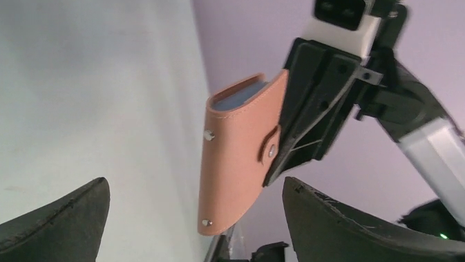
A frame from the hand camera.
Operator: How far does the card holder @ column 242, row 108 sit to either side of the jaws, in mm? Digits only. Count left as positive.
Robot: -26
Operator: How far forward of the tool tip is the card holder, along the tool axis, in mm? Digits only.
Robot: 38
